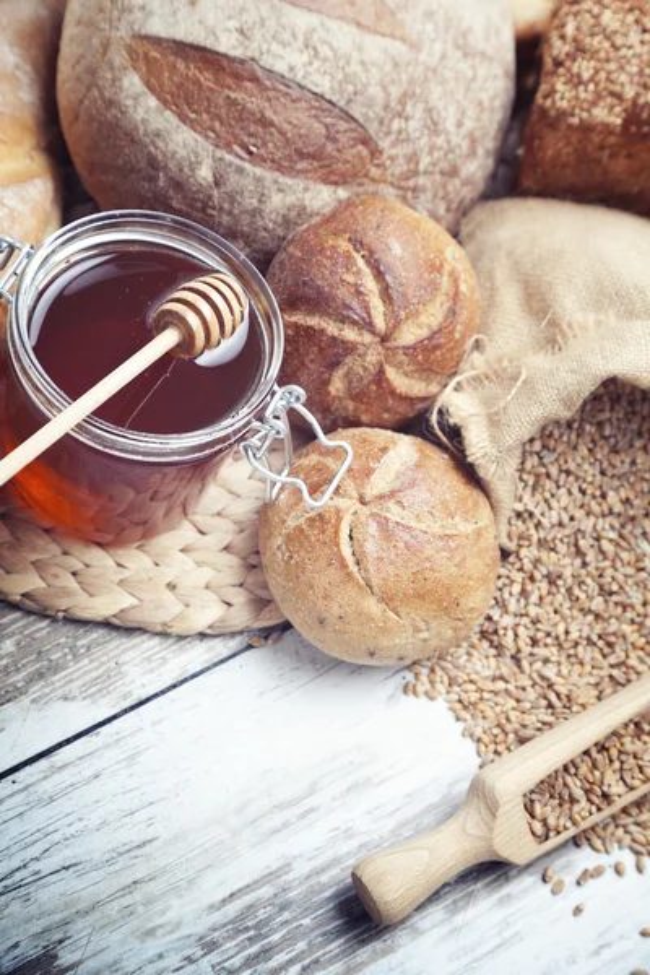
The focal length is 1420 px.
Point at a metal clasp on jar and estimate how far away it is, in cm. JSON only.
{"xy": [283, 434], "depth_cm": 53.1}
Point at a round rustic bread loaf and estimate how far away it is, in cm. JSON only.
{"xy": [382, 551], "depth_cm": 54.6}
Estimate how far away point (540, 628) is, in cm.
59.7
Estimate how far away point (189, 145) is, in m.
0.570
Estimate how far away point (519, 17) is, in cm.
63.6
